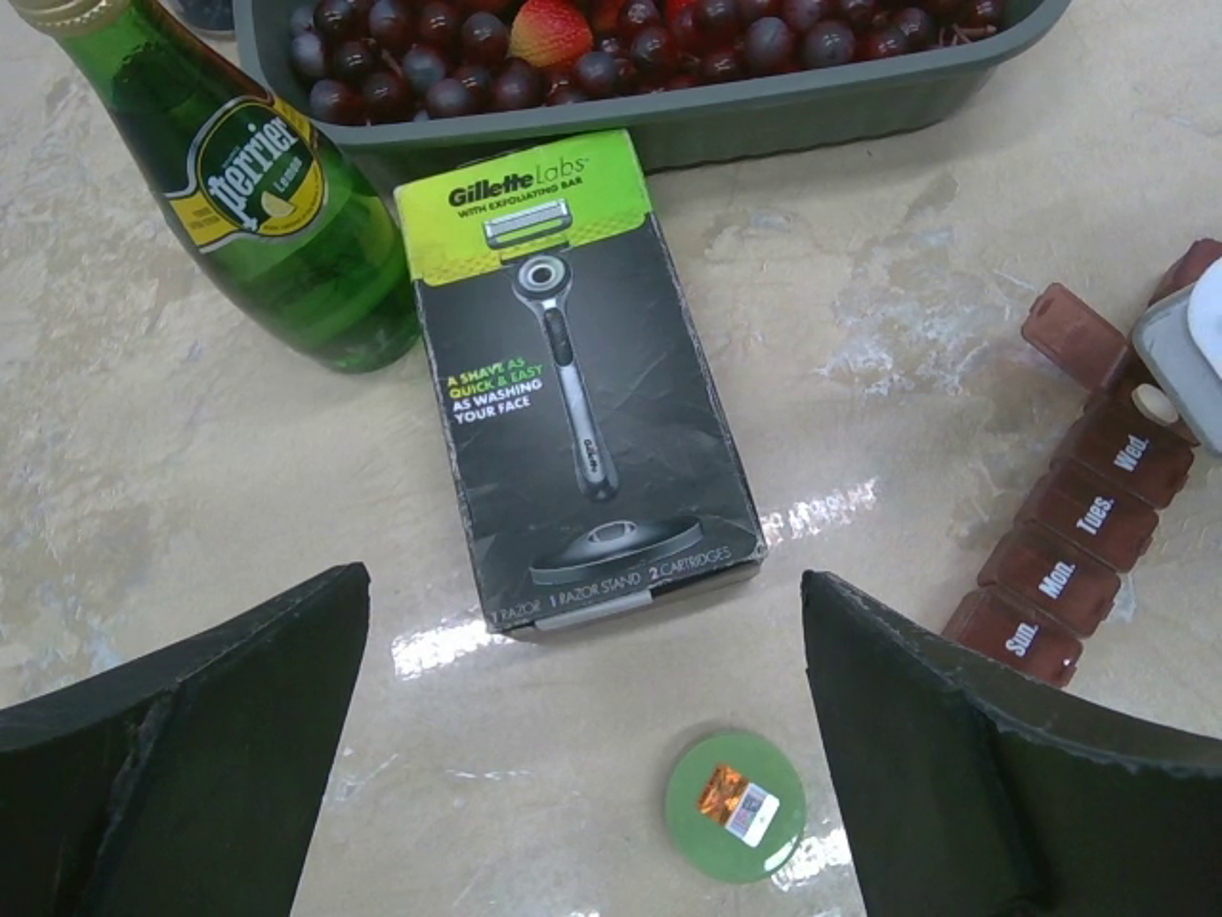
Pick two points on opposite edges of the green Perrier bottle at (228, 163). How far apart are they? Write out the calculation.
Real span: about 5.3 cm
Edges: (166, 221), (290, 107)
Span in the image = sqrt((290 - 166)^2 + (221 - 107)^2) = 168 px
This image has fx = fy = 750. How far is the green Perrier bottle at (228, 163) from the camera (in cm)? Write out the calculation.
Depth = focal length * real span / span in the image = 750 * 5.3 / 168 = 23.7 cm
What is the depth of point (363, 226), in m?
0.264
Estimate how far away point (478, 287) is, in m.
0.282
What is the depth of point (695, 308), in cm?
33.0
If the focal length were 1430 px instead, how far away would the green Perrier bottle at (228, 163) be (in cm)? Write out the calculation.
Depth = focal length * real span / span in the image = 1430 * 5.3 / 168 = 45.1 cm
